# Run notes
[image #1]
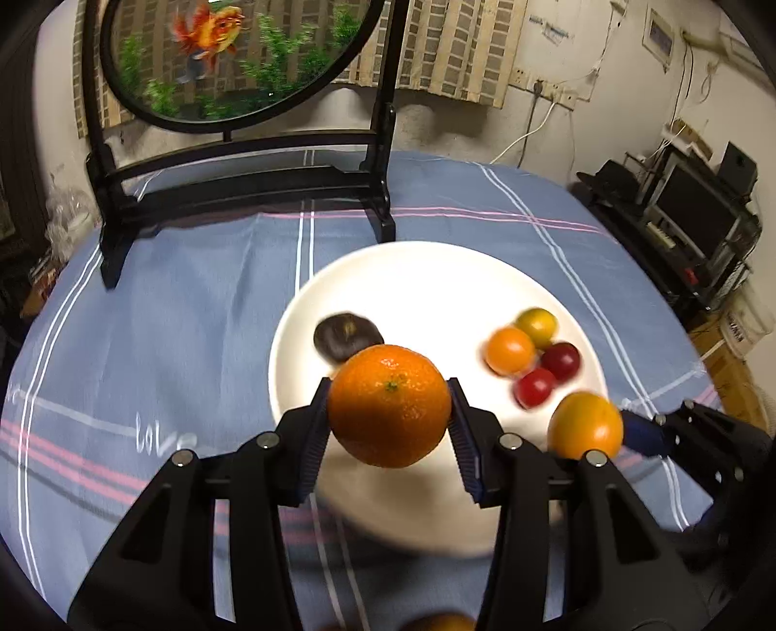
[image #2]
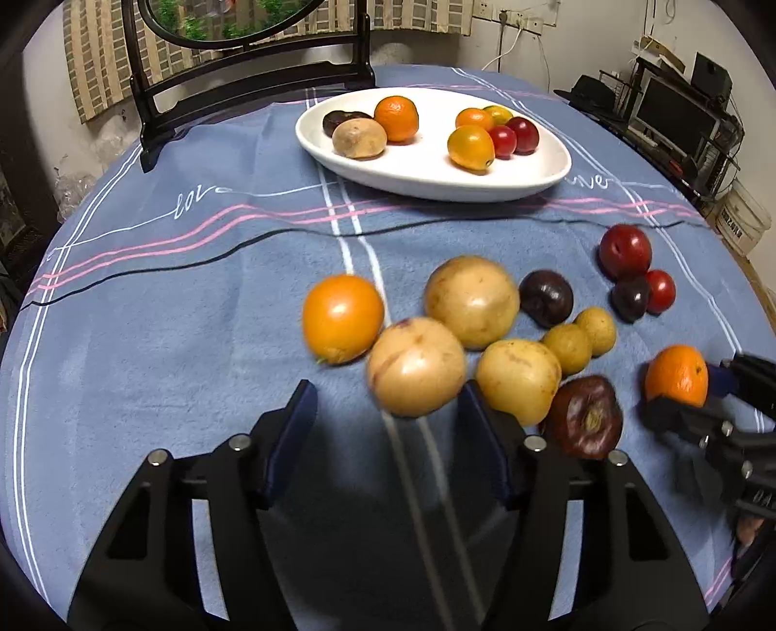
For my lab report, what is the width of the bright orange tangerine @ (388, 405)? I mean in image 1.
roughly 43 millimetres
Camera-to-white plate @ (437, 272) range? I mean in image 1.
roughly 272 millimetres
